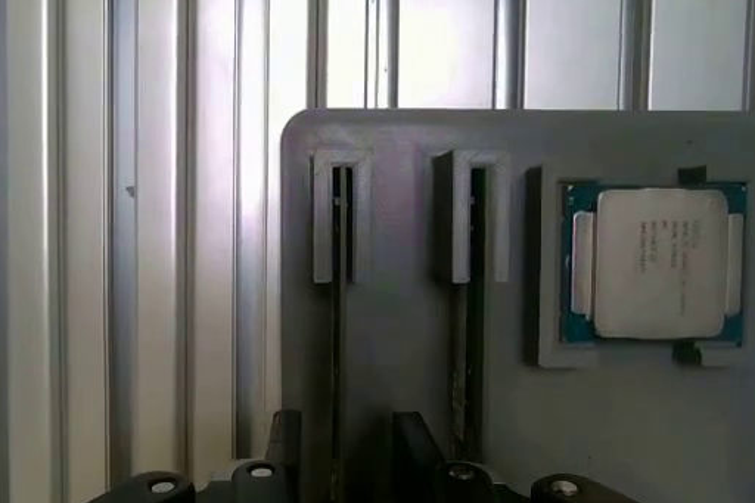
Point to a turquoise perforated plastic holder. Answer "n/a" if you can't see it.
n/a
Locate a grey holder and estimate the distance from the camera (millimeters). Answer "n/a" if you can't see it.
x=400, y=186, 173 millimeters
